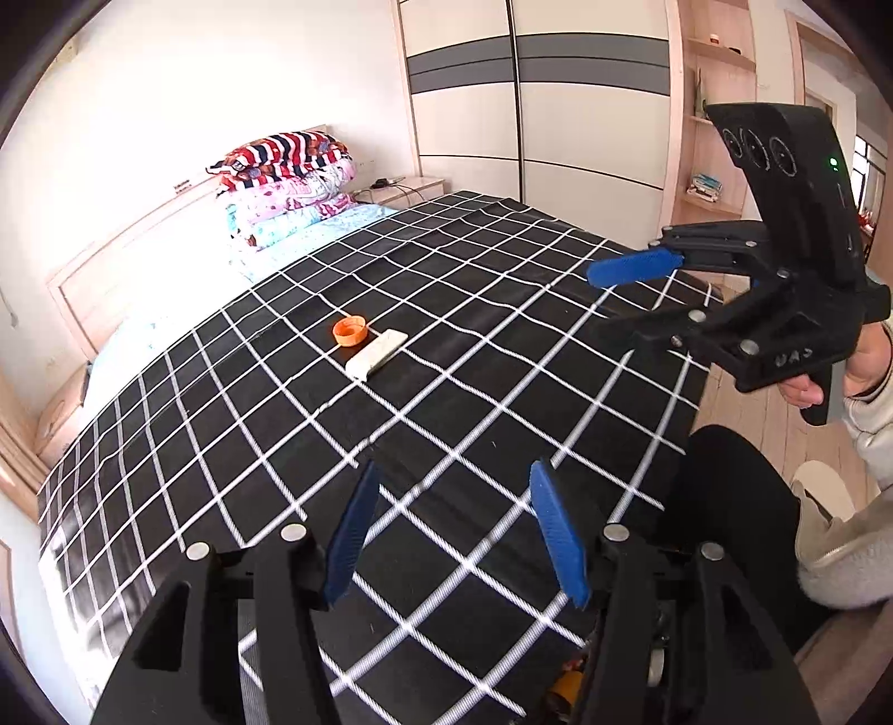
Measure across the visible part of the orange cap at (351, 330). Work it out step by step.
Actual span ≈ 3.2 cm
Opposite edges: (334, 338), (367, 324)
Apparent span = √((367 − 334)² + (338 − 324)²) = 36 px
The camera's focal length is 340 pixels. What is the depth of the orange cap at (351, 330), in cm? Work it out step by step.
Distance = focal length × actual span ÷ apparent span = 340 × 3.2 ÷ 36 = 30.2 cm
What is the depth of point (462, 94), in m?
1.499
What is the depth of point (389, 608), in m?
0.149
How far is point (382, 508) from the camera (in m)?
0.189
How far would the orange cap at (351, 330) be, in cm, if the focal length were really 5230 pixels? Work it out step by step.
Distance = focal length × actual span ÷ apparent span = 5230 × 3.2 ÷ 36 = 464.9 cm
